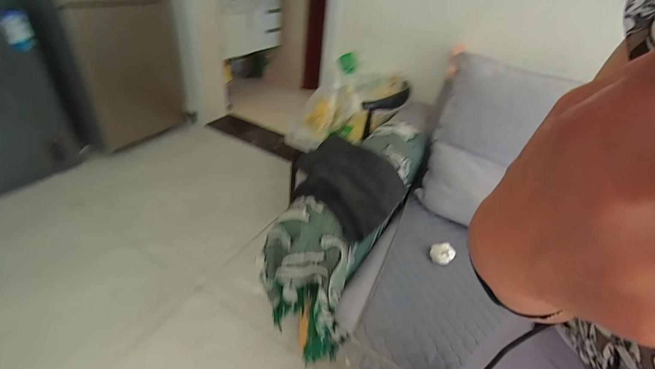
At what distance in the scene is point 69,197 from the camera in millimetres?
1627

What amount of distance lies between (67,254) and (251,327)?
955 millimetres

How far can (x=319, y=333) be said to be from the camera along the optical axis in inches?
28.52

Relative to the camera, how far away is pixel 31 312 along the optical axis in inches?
46.57

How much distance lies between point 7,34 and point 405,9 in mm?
1701

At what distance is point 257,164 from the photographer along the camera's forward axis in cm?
206.1

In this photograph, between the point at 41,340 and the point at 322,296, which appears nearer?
the point at 322,296

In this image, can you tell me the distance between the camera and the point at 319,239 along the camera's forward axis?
693 mm

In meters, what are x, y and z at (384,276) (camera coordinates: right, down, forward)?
(0.154, 0.249, 0.846)

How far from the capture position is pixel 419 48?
1.446m

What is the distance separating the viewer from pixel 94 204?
1.646m

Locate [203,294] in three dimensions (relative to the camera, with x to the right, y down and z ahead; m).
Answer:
(-0.474, 0.423, 1.192)

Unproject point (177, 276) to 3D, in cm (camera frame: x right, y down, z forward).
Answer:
(-67.0, 40.8, 138.7)

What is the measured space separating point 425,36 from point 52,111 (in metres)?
1.941

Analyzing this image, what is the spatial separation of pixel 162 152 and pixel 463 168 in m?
1.867

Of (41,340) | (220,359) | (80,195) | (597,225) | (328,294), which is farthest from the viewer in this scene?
(80,195)

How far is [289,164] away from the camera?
6.865ft

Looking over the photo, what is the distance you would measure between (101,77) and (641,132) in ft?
7.556

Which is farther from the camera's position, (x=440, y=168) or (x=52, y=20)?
(x=52, y=20)

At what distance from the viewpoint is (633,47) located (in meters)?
0.172

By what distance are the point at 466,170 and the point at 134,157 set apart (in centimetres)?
196.5

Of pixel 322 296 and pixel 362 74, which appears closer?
pixel 322 296

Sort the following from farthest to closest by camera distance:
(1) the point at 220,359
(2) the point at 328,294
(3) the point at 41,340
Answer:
(3) the point at 41,340 → (1) the point at 220,359 → (2) the point at 328,294
